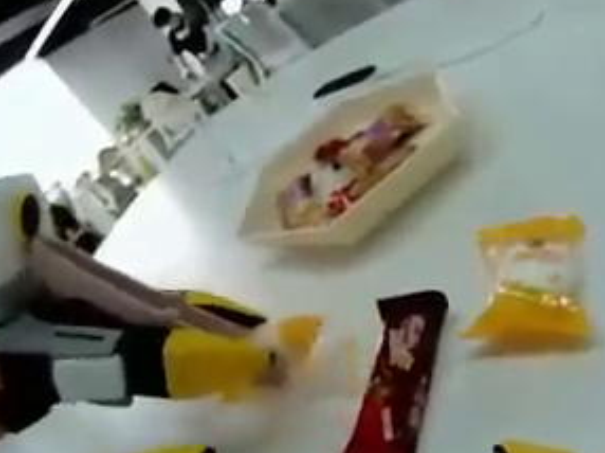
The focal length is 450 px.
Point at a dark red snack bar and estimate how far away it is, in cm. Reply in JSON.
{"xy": [381, 447], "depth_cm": 16.4}
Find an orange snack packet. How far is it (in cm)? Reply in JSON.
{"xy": [532, 257], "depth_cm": 18.2}
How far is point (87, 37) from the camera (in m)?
4.508
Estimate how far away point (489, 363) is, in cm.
17.8
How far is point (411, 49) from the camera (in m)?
0.589
